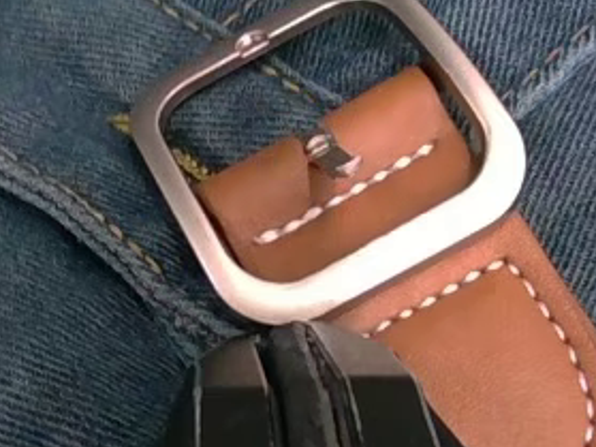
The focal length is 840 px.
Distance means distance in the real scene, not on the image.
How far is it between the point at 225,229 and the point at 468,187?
0.030 meters

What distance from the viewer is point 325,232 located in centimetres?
10.4

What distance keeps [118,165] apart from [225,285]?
0.026m

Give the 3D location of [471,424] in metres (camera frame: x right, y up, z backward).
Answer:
(0.019, -0.022, -0.093)

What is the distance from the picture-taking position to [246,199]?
0.345 feet

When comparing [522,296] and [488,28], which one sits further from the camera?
[488,28]

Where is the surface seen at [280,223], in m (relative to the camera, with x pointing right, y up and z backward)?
(-0.002, 0.000, -0.105)

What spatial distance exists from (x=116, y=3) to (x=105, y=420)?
0.065m

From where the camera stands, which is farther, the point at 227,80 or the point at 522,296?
the point at 227,80

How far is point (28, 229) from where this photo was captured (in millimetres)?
111

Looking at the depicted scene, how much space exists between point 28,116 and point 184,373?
1.74 inches

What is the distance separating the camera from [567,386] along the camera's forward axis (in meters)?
0.094

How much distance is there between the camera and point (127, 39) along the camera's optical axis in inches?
4.94

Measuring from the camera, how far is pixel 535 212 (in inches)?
4.52

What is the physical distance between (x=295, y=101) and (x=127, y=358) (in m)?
0.043

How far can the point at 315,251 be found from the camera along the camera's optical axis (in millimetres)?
103

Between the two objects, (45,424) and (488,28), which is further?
(488,28)

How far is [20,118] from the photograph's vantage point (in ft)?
0.386

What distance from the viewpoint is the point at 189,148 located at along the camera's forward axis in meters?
0.115

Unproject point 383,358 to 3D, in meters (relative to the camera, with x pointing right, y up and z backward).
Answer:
(0.009, -0.014, -0.089)
